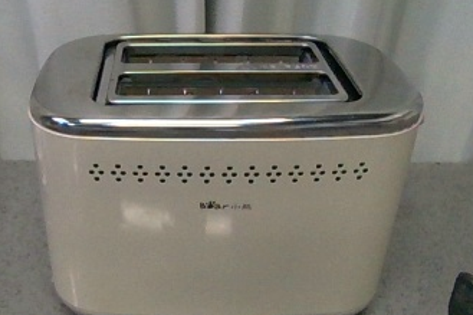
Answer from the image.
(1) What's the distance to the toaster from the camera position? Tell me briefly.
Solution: About 13 inches from the camera.
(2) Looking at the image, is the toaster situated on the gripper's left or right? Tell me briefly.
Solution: Pretty sure it's right.
